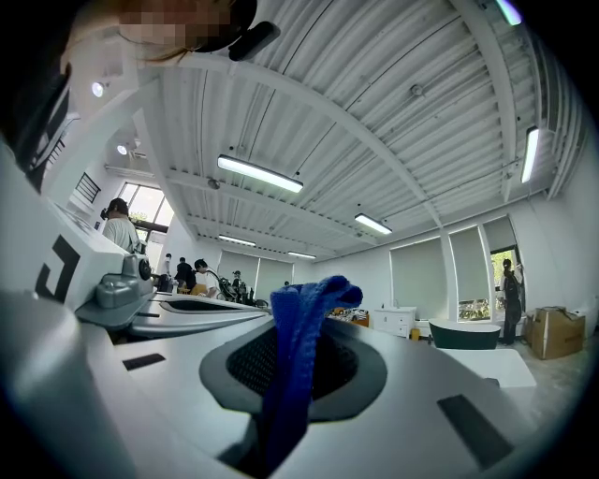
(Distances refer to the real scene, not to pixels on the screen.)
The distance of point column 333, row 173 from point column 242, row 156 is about 4.5 ft.
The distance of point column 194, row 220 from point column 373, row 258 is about 18.2 ft.
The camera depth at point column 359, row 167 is 6.0 ft.
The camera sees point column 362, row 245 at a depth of 14.8 ft.
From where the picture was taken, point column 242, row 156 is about 5.9 ft away.
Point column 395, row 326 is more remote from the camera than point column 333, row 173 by 2.6 ft.
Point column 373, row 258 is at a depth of 14.0 ft.
